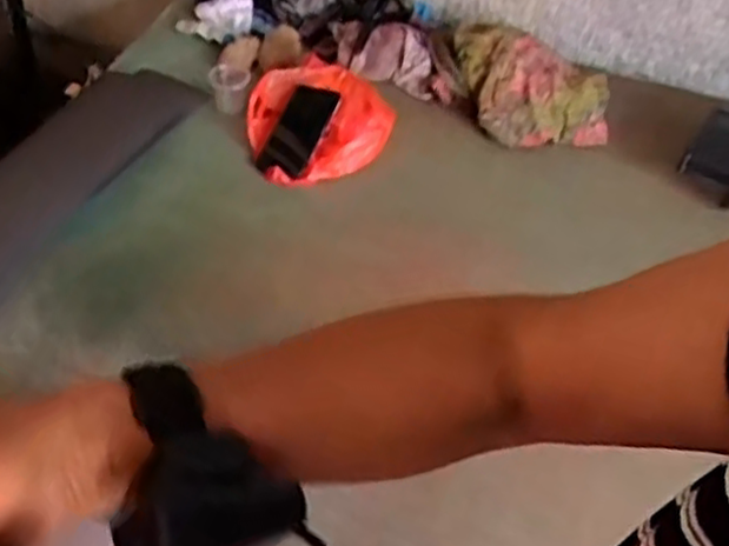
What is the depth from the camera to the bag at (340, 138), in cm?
122.9
